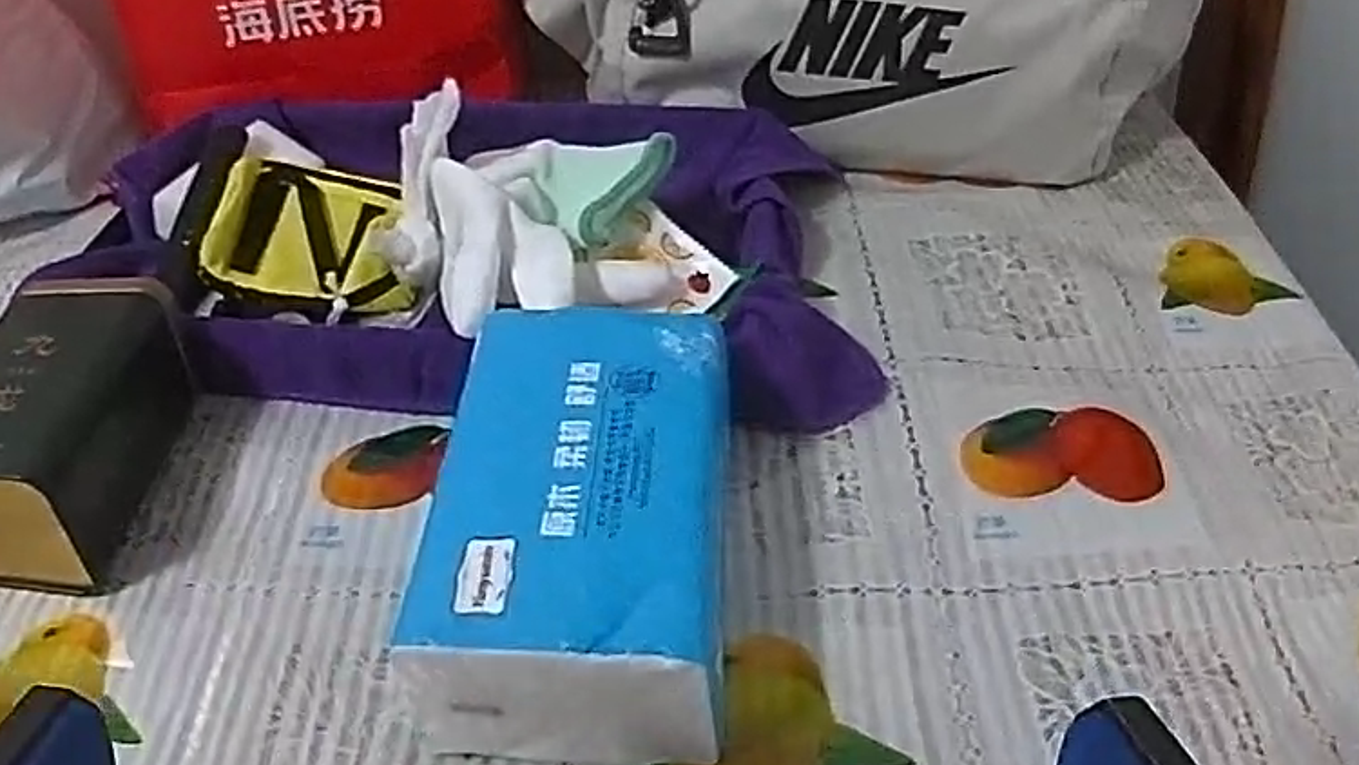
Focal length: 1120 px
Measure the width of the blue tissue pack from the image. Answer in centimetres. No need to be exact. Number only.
9
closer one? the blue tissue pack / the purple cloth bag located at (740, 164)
blue tissue pack
